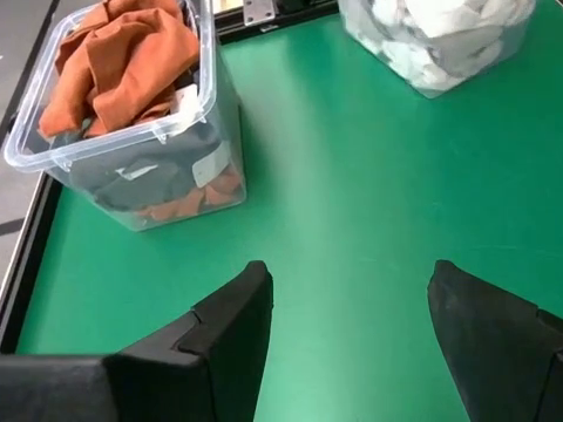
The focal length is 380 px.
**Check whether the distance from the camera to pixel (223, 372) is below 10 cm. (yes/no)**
yes

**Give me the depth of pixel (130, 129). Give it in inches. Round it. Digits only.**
13

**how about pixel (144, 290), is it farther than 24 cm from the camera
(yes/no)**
yes

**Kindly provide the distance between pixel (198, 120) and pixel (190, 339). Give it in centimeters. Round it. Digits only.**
28

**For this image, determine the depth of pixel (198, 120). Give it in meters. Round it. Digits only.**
0.32

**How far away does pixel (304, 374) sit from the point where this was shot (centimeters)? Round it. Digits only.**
33

